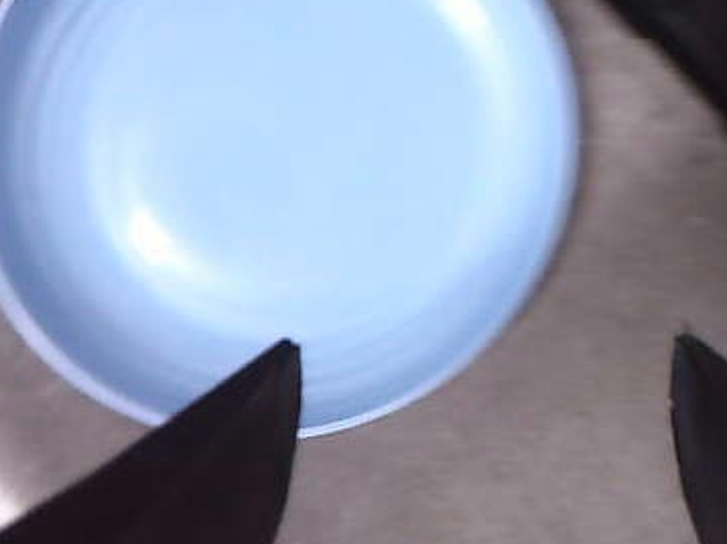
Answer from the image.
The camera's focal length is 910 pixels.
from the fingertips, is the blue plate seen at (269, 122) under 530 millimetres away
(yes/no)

yes

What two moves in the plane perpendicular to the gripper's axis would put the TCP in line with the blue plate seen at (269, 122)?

left: 78 millimetres / down: 38 millimetres

